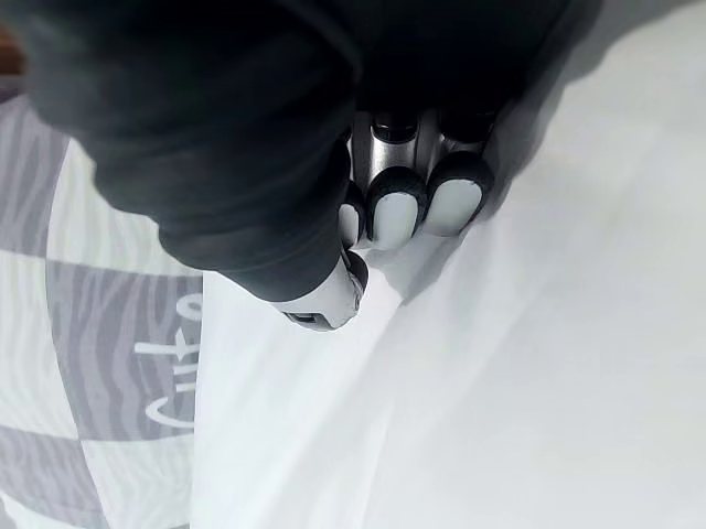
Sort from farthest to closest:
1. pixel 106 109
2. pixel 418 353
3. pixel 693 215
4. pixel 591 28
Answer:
pixel 418 353
pixel 591 28
pixel 693 215
pixel 106 109

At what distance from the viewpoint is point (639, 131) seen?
0.100 meters

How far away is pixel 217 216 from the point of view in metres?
0.061

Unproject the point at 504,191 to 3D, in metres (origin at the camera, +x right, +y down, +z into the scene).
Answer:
(0.058, -0.031, 0.120)

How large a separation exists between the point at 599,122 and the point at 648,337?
0.069 metres

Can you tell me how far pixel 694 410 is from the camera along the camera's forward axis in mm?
79

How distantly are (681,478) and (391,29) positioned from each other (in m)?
0.130

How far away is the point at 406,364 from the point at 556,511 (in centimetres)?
7.6

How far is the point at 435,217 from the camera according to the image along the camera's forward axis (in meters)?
0.123

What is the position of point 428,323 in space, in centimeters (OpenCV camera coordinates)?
(3.9, 2.1, 15.1)

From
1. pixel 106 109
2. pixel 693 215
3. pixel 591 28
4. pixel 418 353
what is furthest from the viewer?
pixel 418 353

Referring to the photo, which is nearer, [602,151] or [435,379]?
[602,151]

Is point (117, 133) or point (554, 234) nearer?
point (117, 133)

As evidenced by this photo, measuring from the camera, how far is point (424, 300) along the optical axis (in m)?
0.153

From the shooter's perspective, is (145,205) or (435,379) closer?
(145,205)

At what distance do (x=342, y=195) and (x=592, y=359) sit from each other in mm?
88

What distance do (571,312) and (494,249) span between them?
0.032m

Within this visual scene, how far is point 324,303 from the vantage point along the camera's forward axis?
0.333 ft

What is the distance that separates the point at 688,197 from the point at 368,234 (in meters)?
0.090

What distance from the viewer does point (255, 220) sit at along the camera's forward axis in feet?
0.210

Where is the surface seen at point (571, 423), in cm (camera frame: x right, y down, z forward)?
(7.0, 4.5, 10.1)

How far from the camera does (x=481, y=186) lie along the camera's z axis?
11.2 centimetres

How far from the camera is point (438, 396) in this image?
0.478ft
